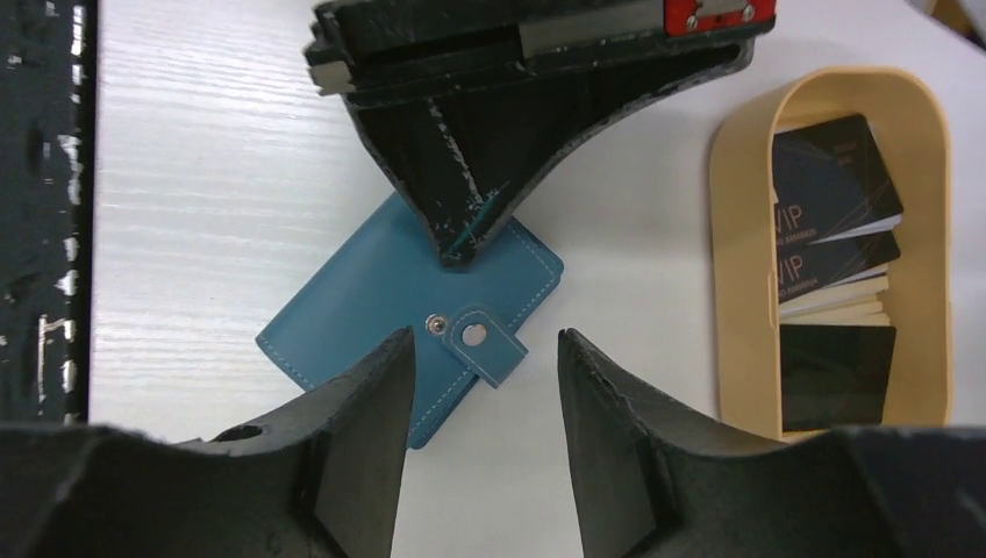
The tan tray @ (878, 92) - right of the hand or not?
=> yes
Checking alignment with the card holder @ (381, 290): does the arm go left or right? Tell me briefly.
=> Confirmed: left.
How far forward along the gripper's axis does the tan tray sit relative to the gripper's fingertips? Round it. Tell me briefly.
=> Approximately 5 inches.
Work out how far the card holder is from the camera's viewpoint. Round it. Tell me briefly.
=> 8 inches from the camera.
